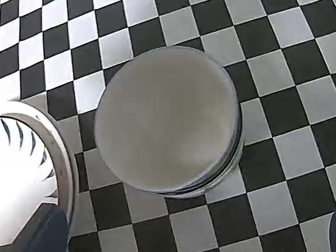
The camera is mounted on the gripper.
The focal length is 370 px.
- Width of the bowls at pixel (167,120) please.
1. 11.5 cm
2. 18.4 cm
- 1
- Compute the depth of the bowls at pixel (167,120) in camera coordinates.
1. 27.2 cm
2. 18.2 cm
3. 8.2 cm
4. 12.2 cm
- 1
